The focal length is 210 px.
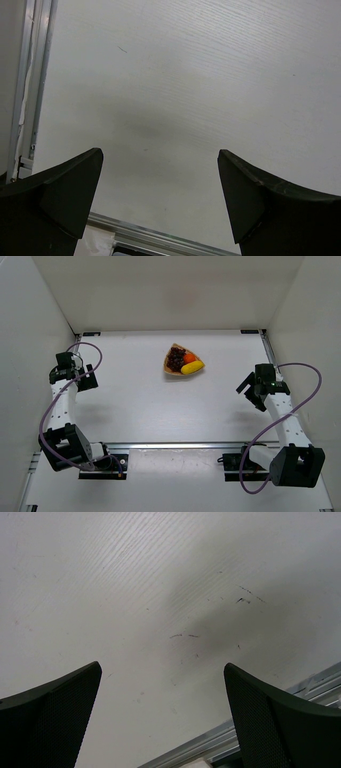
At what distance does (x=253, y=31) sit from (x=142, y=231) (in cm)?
33.4

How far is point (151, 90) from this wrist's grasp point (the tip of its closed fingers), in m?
0.141

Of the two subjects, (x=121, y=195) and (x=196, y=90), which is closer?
(x=196, y=90)

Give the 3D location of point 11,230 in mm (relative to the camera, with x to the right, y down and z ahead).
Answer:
(-50, 32, 66)

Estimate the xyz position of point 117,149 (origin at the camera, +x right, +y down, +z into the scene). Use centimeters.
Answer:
(-7.0, 2.8, 29.8)

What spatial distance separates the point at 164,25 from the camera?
0.818 ft

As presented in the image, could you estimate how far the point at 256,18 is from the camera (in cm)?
24.6

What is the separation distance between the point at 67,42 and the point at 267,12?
244mm

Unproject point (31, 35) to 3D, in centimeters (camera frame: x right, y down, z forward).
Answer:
(-17.4, -12.1, 26.5)

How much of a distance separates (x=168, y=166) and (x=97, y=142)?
107 millimetres

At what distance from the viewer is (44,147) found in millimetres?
300

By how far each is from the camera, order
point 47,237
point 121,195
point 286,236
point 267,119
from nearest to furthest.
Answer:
1. point 286,236
2. point 47,237
3. point 267,119
4. point 121,195

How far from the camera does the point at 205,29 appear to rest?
250 mm

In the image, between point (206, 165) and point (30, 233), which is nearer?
point (30, 233)

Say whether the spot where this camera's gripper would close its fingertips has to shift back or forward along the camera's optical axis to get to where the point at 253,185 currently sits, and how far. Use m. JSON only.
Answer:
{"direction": "back", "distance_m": 0.061}

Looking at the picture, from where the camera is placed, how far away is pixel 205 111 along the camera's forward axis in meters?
0.279

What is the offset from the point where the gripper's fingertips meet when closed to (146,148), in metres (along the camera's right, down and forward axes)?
(-0.024, 0.009, 0.148)

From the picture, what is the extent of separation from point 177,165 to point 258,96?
14.4 cm

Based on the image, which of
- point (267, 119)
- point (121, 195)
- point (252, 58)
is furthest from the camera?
point (121, 195)

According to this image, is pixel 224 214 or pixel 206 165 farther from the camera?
pixel 224 214

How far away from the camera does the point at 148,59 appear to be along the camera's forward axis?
0.858 feet

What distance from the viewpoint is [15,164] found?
323 mm

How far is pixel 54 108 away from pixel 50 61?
0.203 ft

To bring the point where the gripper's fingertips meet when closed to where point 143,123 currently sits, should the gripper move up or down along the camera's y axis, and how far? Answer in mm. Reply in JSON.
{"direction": "up", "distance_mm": 26}

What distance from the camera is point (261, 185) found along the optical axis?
0.082 m

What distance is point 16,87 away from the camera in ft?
0.937

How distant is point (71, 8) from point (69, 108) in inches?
4.83
